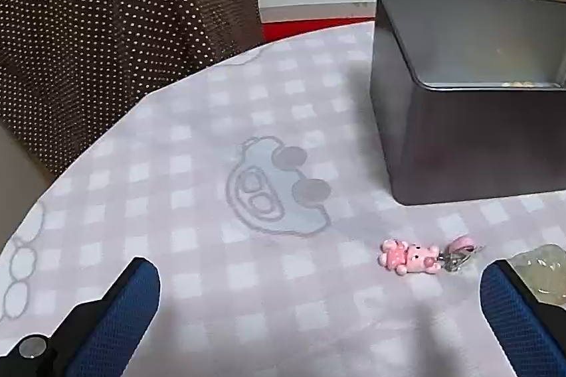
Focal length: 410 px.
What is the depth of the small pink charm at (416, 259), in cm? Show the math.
Physical span ≈ 2.6 cm
Opposite edges: (379, 255), (439, 263)
Apparent span = √((439 − 379)² + (263 − 255)²) = 61 px
Depth = focal length × physical span ÷ apparent span = 410 × 2.6 ÷ 61 = 17.5 cm
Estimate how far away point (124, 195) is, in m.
0.192
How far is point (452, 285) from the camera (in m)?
0.158
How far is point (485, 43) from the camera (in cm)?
23.0
